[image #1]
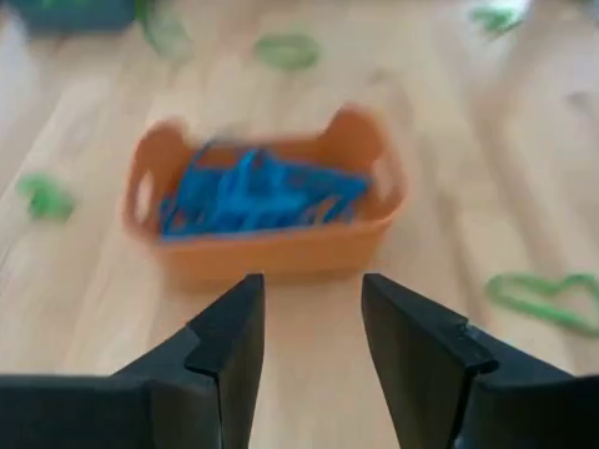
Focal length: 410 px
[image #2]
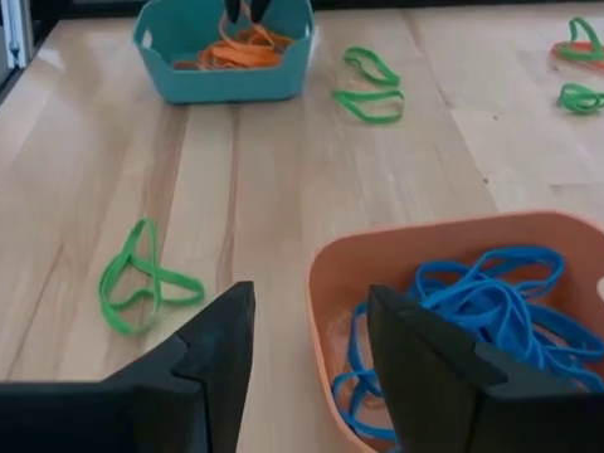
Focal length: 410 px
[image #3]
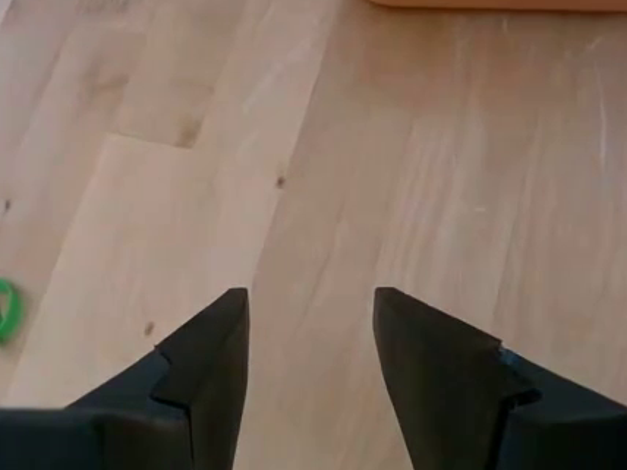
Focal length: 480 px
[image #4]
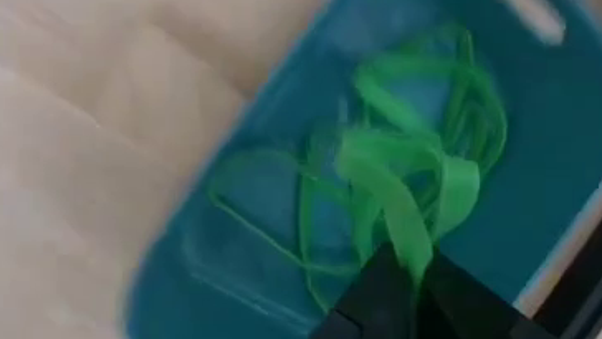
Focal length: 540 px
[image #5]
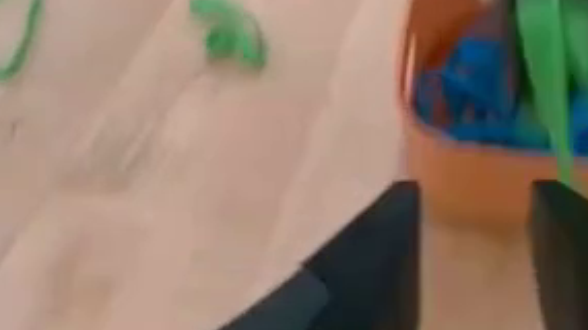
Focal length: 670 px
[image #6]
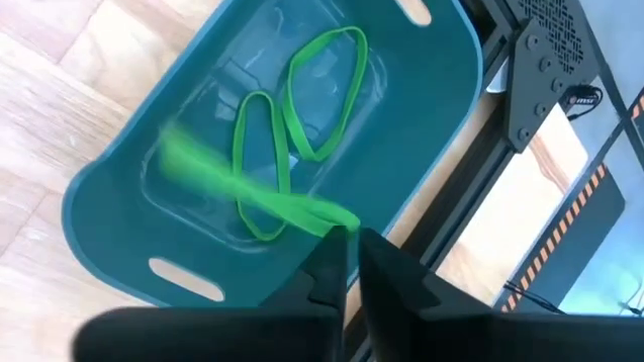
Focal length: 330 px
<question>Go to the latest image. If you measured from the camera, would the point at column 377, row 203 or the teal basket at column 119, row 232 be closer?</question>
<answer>teal basket at column 119, row 232</answer>
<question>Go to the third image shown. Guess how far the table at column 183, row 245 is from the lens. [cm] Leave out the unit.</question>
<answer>20.5</answer>
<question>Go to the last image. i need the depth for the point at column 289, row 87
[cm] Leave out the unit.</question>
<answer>16.5</answer>
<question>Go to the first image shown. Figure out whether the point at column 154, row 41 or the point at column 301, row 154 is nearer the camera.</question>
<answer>point at column 301, row 154</answer>
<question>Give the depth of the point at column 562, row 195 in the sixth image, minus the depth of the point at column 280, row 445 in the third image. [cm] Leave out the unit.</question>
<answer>11.1</answer>
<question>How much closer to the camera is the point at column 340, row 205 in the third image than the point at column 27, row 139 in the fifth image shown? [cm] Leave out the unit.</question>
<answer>10.8</answer>
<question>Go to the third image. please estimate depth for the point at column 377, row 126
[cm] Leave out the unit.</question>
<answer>20.8</answer>
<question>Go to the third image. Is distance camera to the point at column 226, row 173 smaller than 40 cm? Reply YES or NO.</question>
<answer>YES.</answer>
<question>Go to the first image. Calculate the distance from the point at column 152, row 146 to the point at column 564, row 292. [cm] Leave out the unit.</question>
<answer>27.0</answer>
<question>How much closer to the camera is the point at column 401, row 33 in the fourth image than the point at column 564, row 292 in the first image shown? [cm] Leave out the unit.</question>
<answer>5.6</answer>
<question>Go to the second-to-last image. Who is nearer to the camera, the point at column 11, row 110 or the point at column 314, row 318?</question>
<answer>point at column 314, row 318</answer>
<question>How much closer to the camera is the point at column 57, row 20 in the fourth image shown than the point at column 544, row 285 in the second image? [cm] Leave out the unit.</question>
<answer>4.6</answer>
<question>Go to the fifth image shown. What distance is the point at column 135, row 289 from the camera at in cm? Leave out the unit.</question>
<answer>26.4</answer>
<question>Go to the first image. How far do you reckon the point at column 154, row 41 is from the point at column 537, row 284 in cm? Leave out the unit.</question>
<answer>43.5</answer>
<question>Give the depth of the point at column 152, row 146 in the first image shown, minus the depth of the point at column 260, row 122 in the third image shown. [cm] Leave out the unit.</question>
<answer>3.9</answer>
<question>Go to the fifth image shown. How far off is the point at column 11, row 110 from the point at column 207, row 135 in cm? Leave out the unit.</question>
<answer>8.9</answer>
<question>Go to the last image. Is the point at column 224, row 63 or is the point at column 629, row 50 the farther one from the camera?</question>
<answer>point at column 629, row 50</answer>
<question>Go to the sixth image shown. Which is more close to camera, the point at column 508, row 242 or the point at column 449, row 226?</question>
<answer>point at column 449, row 226</answer>
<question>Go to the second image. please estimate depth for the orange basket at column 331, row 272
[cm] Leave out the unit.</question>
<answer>21.1</answer>
